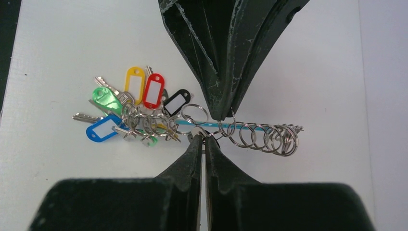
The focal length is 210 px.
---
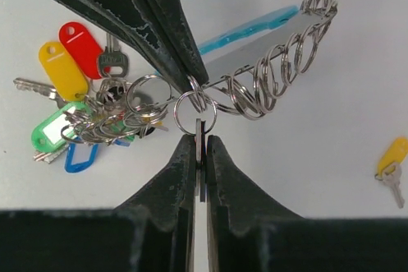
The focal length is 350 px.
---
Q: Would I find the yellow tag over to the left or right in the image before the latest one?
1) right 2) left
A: 2
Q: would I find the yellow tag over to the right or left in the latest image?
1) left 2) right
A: 2
